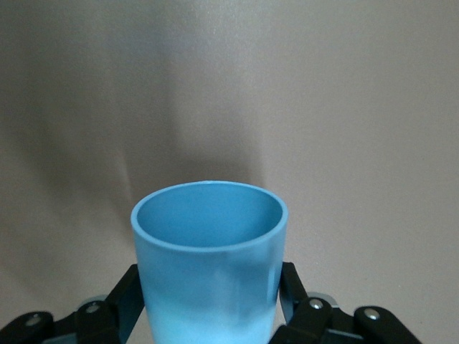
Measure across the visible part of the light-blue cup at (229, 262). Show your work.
Real size ≈ 6.7 cm
Endpoints: (138, 262), (282, 262)
Apparent size = 282 − 138 = 144 px
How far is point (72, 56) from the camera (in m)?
0.17
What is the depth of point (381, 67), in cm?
19.1
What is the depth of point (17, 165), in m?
0.17
